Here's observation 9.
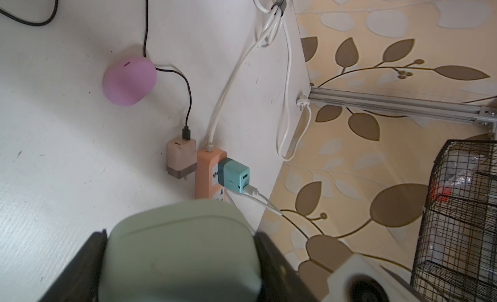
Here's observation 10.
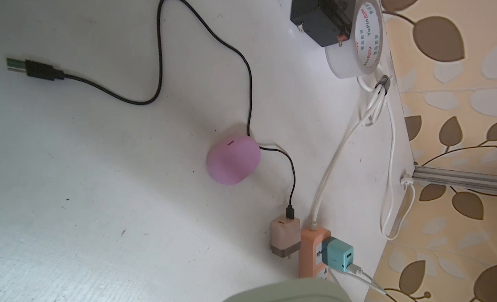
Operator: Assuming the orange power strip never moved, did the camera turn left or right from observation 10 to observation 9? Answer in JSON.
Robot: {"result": "right"}
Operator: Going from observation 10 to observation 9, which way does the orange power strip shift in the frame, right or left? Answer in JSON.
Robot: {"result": "left"}
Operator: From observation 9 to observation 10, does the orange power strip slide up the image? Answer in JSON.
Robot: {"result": "no"}
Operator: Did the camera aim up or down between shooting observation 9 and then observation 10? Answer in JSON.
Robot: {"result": "up"}
